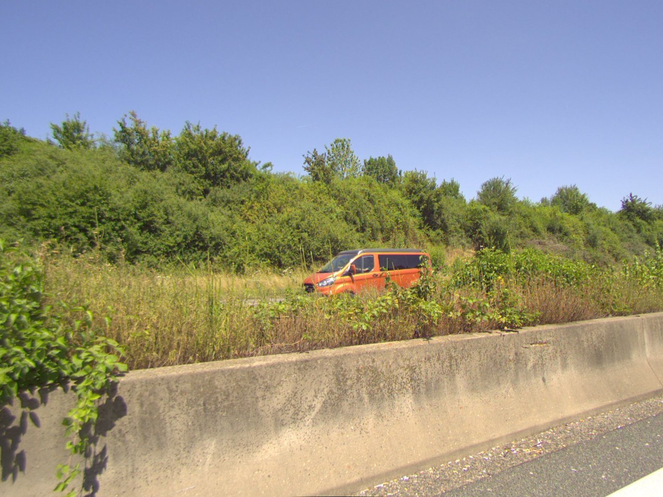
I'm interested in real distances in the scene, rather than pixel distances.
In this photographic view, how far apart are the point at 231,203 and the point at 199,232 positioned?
4.00 metres

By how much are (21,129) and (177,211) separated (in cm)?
1741

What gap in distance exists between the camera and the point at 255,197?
27.8m

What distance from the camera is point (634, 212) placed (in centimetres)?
5413

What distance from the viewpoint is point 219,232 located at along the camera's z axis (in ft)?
79.8

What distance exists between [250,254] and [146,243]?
5.75 metres

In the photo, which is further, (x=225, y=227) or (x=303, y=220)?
(x=303, y=220)

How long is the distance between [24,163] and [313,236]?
16.8 m

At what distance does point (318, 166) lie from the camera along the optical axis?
102 ft

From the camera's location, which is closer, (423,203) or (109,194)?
(109,194)

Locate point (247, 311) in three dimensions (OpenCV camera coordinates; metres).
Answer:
(-2.53, 1.81, 12.34)

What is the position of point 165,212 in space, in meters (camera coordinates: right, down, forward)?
(-9.24, -1.91, 22.98)

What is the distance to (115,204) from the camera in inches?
844

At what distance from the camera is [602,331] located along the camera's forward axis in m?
4.30

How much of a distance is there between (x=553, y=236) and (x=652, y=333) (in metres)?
43.7

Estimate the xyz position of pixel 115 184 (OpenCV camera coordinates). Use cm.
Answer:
(-1160, -333, 2226)

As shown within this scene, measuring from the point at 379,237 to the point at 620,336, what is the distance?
29.1m

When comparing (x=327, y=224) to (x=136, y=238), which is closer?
(x=136, y=238)

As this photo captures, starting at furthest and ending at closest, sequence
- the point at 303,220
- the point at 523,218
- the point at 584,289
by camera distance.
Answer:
the point at 523,218, the point at 303,220, the point at 584,289

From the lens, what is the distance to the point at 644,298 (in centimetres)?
534

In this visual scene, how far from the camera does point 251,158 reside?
31325 millimetres

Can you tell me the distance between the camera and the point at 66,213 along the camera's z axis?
68.0ft

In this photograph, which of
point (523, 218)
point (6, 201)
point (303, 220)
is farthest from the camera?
point (523, 218)
